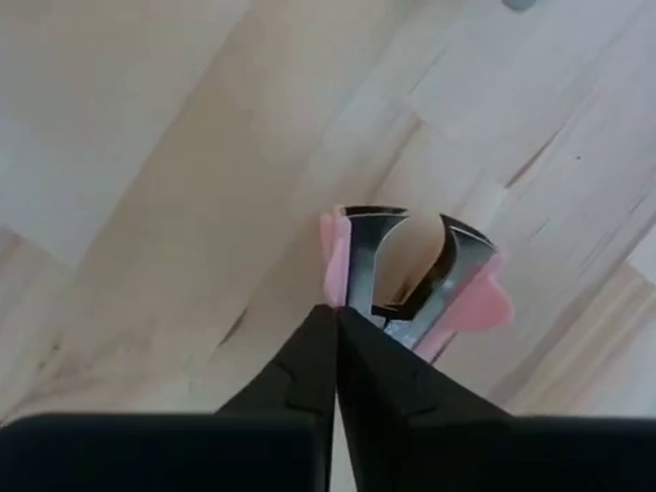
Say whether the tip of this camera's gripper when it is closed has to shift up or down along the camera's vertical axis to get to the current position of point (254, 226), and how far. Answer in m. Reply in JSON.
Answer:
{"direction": "up", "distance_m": 0.024}

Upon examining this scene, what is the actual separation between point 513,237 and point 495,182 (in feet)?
0.06

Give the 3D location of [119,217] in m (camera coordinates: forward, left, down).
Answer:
(0.110, 0.054, -0.007)

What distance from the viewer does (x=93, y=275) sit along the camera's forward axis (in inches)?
4.37

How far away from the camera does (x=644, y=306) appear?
14.5 centimetres

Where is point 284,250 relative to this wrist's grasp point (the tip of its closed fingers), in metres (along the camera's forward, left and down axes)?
(0.010, 0.013, -0.018)

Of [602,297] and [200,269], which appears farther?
[602,297]

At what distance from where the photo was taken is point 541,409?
0.474 ft

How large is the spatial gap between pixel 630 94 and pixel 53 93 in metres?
0.15

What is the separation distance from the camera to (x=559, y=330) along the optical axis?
14.0 cm

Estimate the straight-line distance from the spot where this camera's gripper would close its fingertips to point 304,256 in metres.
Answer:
0.02

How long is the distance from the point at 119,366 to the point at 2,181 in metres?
0.06

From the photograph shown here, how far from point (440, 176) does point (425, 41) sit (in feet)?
0.12

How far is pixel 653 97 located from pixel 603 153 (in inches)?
0.80

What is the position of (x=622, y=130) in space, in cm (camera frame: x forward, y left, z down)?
(13.2, -8.3, -3.3)

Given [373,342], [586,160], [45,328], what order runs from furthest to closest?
[586,160], [45,328], [373,342]

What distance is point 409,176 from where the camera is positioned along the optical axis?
123 mm

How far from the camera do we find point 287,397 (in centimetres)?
6.2

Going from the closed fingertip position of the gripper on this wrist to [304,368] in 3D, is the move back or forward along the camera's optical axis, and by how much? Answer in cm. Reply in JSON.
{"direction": "back", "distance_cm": 3.8}

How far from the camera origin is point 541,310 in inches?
5.43

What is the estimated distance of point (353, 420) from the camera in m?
0.09

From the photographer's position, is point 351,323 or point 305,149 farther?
point 305,149

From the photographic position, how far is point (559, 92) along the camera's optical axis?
126 millimetres

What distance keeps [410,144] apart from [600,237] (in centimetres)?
6.5

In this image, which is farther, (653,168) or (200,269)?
(653,168)

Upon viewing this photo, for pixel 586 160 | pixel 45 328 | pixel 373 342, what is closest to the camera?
pixel 373 342

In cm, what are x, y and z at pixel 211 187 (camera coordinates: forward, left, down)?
(11.2, 3.0, -1.5)
